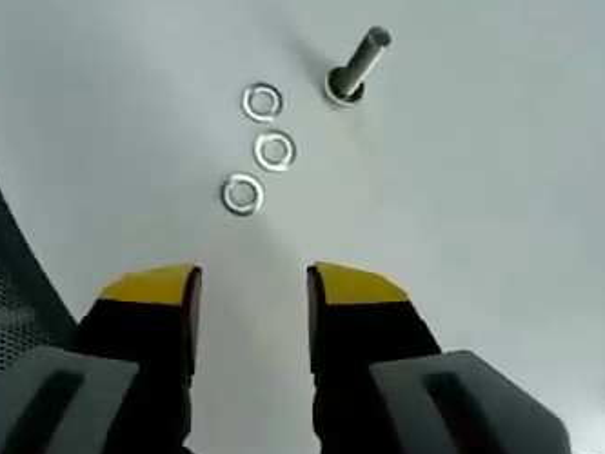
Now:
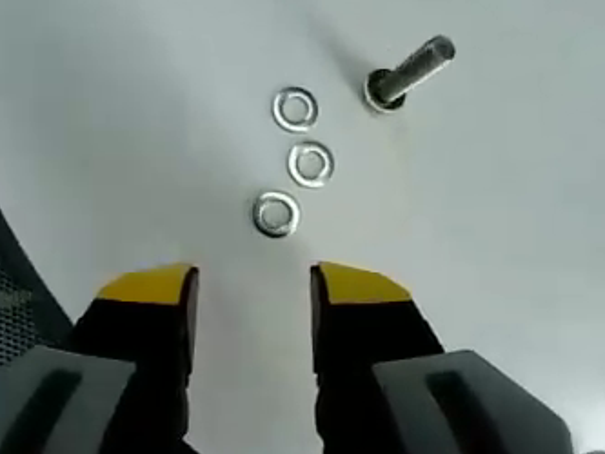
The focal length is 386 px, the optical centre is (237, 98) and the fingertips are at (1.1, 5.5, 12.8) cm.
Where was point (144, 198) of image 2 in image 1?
[127, 181]
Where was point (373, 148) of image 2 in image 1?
[333, 137]
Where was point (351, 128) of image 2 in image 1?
[313, 119]
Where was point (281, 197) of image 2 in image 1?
[247, 179]
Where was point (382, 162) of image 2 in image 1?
[342, 150]
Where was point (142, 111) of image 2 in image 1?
[129, 105]
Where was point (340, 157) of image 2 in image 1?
[302, 144]
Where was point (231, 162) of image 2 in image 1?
[203, 149]
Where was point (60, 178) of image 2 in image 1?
[56, 167]
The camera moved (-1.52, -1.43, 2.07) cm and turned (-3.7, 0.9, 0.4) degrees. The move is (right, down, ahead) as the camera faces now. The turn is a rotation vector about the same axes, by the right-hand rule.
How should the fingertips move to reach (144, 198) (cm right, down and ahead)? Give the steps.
In image 1: (127, 181)
Lens distortion: small
Corrected for the turn = (127, 181) rotated by (3.7, -0.9, -0.4) degrees = (122, 156)
Shift in y = 156 - 198 = -42 px
Pixels from centre = 156 - 98 = 58 px
Depth = (focal length * move down - pixels from centre * move ahead) / shift = (386 * (-1.43) - 58 * 2.07) / (-42) = (-551.98 - 120.06) / (-42) = -672.04 / (-42) = 16.0 cm
Right of the camera: about -4.0 cm
Down from the camera: about 4.3 cm
From the fingertips = (right, down, depth) - fingertips = (-4.0, 4.3, 16.0) - (1.1, 5.5, 12.8) = (-5.1, -1.2, 3.2) cm
Would the fingertips close on that exact spot? no
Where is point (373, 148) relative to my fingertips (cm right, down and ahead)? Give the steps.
In image 1: (333, 137)
Lens distortion: small
Corrected for the turn = (333, 137) rotated by (3.7, -0.9, -0.4) degrees = (326, 111)
Shift in x = 326 - 373 = -47 px
Pixels from centre = 326 - 237 = 89 px
Depth = (focal length * move right - pixels from centre * move ahead) / shift = (386 * (-1.52) - 89 * 2.07) / (-47) = (-586.72 - 184.23) / (-47) = -770.95 / (-47) = 16.4 cm
Right of the camera: about 6.1 cm
Down from the camera: about 2.2 cm
From the fingertips = (right, down, depth) - fingertips = (6.1, 2.2, 16.4) - (1.1, 5.5, 12.8) = (5.0, -3.3, 3.6) cm
Would the fingertips close on that exact spot? no
